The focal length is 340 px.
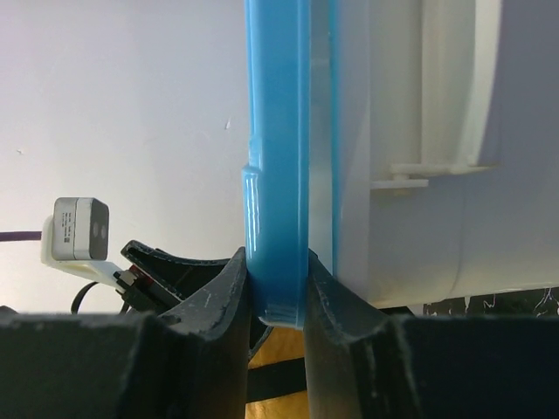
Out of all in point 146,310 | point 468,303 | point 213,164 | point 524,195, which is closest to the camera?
point 524,195

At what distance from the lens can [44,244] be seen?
0.215 m

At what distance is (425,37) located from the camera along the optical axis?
102mm

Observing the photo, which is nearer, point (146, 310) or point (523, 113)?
point (523, 113)

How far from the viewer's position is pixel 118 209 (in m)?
0.511

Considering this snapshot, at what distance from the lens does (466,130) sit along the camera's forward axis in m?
0.103

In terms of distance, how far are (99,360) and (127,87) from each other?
513mm

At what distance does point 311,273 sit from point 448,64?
7.7cm

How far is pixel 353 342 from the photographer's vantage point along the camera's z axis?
45 millimetres

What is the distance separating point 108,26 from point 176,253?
1.072 ft

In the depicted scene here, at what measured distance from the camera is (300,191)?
0.104m

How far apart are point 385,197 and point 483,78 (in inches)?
1.74

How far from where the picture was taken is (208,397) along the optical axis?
6.3 cm

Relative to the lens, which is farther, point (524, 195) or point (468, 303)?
point (468, 303)

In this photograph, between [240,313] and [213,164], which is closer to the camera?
[240,313]

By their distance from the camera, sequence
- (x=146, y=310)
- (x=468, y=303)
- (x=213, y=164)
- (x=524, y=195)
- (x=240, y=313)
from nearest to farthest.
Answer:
(x=240, y=313), (x=524, y=195), (x=146, y=310), (x=468, y=303), (x=213, y=164)

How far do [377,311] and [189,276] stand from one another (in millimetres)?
153

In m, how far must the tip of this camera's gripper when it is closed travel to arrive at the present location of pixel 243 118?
0.367

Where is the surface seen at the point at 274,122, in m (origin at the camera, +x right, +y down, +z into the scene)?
(-0.002, -0.027, 0.102)

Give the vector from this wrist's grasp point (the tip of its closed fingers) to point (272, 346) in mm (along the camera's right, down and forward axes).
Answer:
(-10, 125, 221)

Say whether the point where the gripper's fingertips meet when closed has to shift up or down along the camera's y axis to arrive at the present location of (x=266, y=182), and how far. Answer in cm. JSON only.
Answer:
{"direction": "up", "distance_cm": 2.9}

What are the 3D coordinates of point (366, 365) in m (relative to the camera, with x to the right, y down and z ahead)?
(0.012, 0.022, 0.049)

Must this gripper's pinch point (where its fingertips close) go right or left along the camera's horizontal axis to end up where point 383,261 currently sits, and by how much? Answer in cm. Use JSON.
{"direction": "right", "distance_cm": 3.6}

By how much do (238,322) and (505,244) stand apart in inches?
4.00

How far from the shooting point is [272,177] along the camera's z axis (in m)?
0.104

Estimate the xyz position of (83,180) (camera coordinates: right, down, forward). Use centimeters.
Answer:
(-29.4, -4.9, 50.0)

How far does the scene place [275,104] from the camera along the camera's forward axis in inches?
3.96
